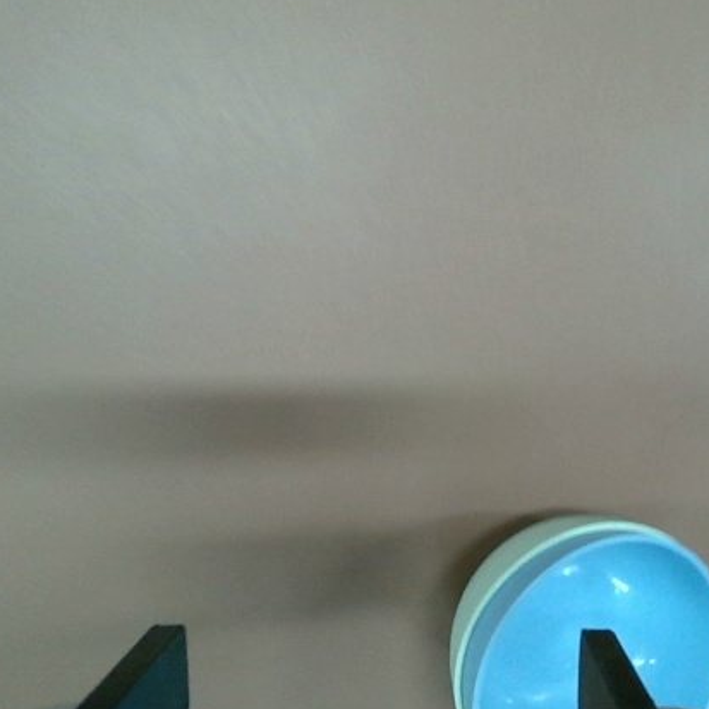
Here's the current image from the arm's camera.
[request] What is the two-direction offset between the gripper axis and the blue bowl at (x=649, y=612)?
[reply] right by 126 millimetres / down by 69 millimetres
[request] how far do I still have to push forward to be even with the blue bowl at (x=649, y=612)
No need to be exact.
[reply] 178 millimetres
